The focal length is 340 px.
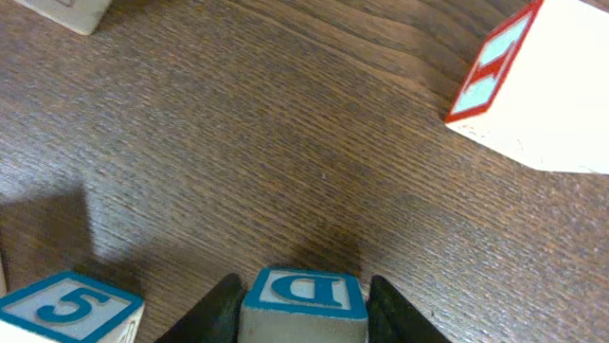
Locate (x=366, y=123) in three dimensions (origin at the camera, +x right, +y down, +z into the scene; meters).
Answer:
(0.019, -0.015, 0.106)

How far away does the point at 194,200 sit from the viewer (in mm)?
109

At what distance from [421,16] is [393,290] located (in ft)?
0.264

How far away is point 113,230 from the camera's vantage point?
111mm

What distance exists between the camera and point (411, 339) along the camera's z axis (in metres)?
0.061

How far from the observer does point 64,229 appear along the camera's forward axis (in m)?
0.112

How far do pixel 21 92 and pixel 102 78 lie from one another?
1.10 inches

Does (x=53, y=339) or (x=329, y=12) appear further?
(x=329, y=12)

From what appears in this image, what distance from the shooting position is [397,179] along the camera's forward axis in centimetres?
10.6

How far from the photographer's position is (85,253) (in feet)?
0.367

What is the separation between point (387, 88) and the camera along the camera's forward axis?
10.5cm

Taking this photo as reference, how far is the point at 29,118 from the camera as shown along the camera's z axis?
111mm

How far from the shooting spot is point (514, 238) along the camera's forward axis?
105mm

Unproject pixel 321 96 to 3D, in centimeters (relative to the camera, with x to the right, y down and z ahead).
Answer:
(0.5, -2.3, 10.6)

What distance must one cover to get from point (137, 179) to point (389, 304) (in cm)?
8.5

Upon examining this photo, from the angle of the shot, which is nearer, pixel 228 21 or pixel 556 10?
pixel 556 10

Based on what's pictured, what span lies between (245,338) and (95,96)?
3.48 inches

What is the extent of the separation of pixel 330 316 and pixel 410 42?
8.1cm

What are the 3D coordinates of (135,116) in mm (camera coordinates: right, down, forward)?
(-54, -18, 109)

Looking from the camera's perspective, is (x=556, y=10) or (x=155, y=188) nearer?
(x=556, y=10)
